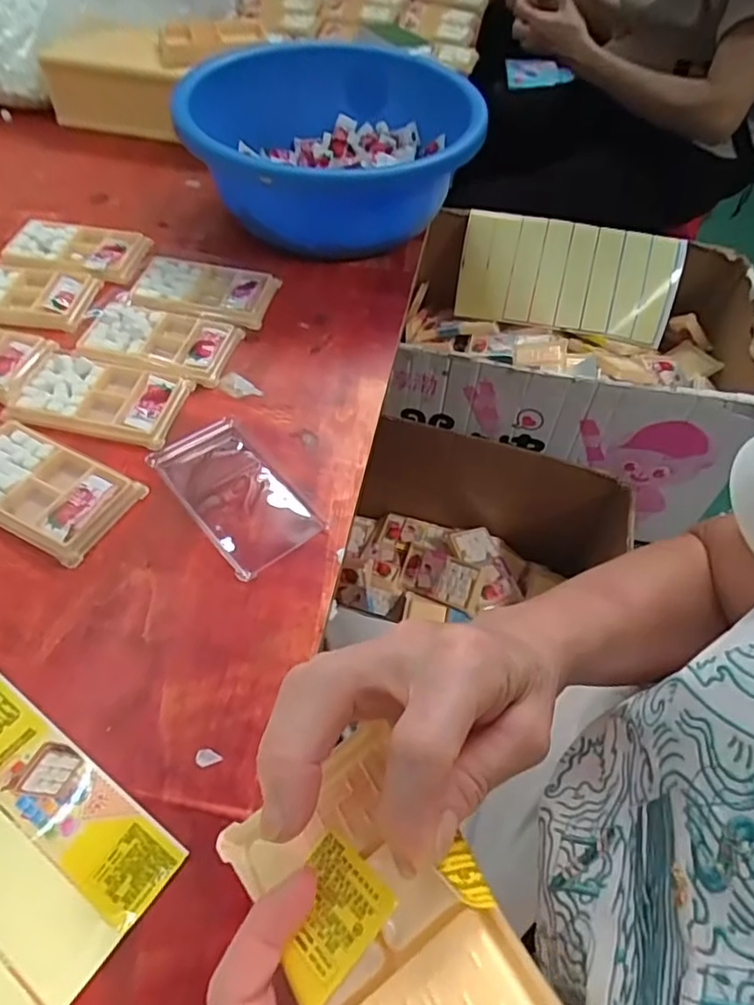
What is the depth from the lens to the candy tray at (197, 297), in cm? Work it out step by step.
Opposite edges: (140, 274), (270, 304)
True size parallel to the image plane ≈ 13.3 cm
Size in the image = √((270 − 140)² + (304 − 274)²) = 133 px
Focal length ≈ 610 px
Depth = focal length × true size ÷ size in the image = 610 × 13.3 ÷ 133 = 61.0 cm
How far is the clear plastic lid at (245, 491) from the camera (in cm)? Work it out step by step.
Opposite edges: (190, 435), (284, 556)
True size parallel to the image plane ≈ 11.8 cm
Size in the image = √((284 − 190)² + (556 − 435)²) = 153 px
Depth = focal length × true size ÷ size in the image = 610 × 11.8 ÷ 153 = 47.0 cm
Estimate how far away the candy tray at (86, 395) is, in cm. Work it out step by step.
Opposite edges: (19, 383), (177, 415)
True size parallel to the image plane ≈ 13.6 cm
Size in the image = √((177 − 19)² + (415 − 383)²) = 161 px
Depth = focal length × true size ÷ size in the image = 610 × 13.6 ÷ 161 = 51.5 cm
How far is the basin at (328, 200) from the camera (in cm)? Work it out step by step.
Opposite edges: (174, 129), (487, 129)
True size parallel to the image plane ≈ 34.0 cm
Size in the image = 487 − 174 = 313 px
Depth = focal length × true size ÷ size in the image = 610 × 34.0 ÷ 313 = 66.3 cm
